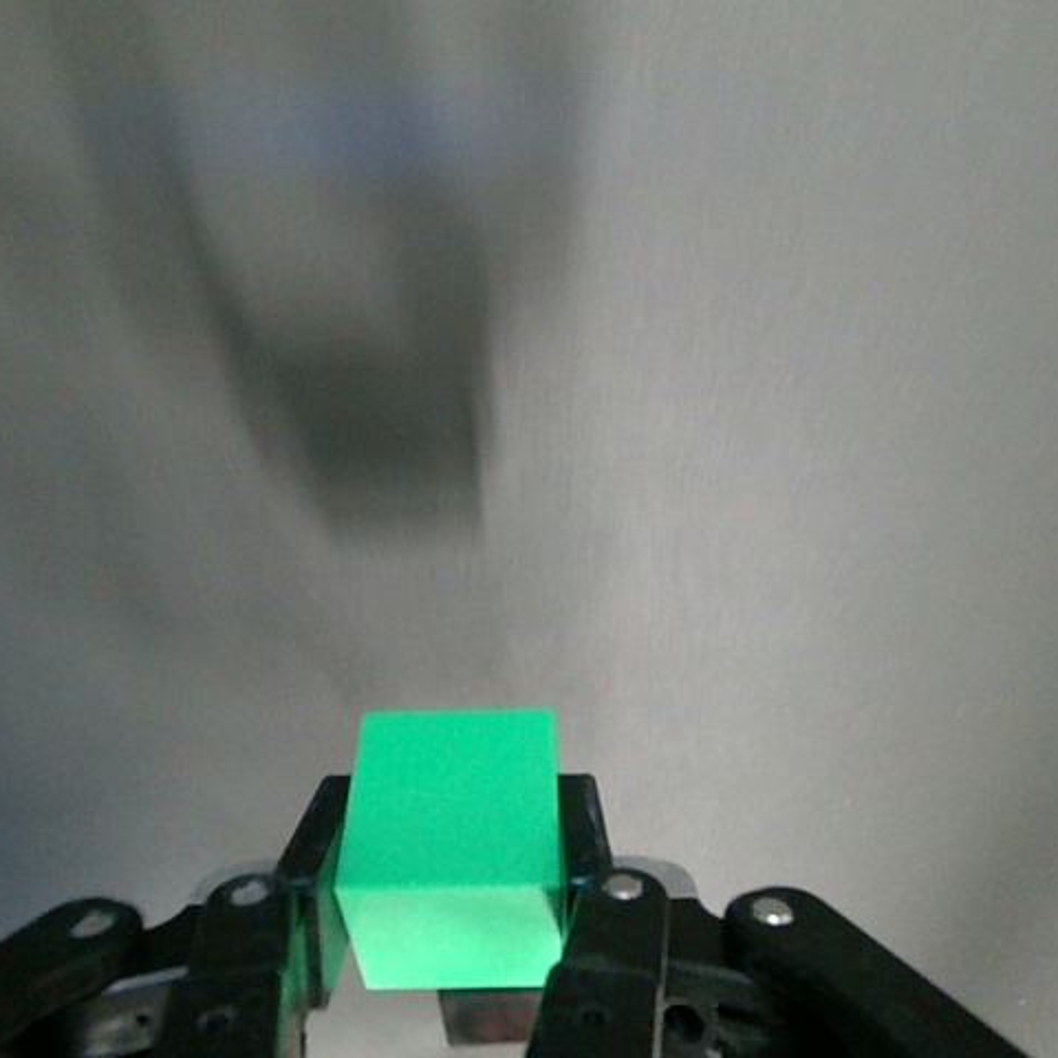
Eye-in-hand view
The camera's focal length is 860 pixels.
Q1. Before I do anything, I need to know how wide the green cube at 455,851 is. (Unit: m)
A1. 0.034m

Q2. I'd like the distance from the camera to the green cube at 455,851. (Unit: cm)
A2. 12.8cm

